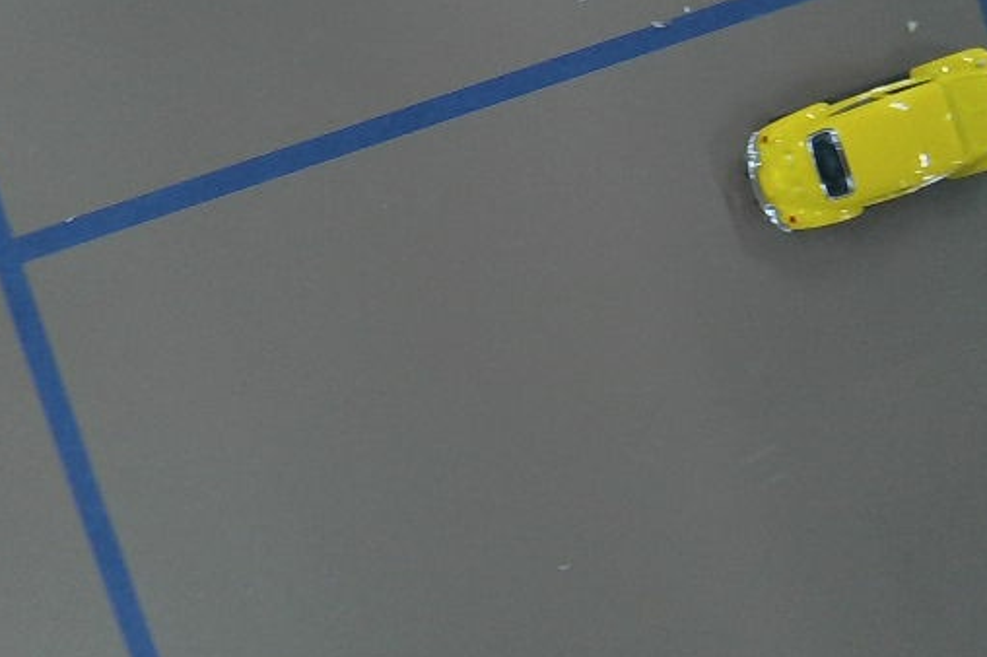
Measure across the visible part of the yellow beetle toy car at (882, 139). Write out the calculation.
Actual size ~ 4.2 cm
Edges: (866, 92), (903, 195)
Apparent size = sqrt((903 - 866)**2 + (195 - 92)**2) = 109 px
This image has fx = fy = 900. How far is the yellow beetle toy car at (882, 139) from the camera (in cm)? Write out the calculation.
Distance = focal length * actual size / apparent size = 900 * 4.2 / 109 = 34.7 cm
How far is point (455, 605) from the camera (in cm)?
36.2
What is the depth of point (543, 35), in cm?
35.9
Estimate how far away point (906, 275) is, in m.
0.38
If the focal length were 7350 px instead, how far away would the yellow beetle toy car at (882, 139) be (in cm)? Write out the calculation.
Distance = focal length * actual size / apparent size = 7350 * 4.2 / 109 = 283.2 cm
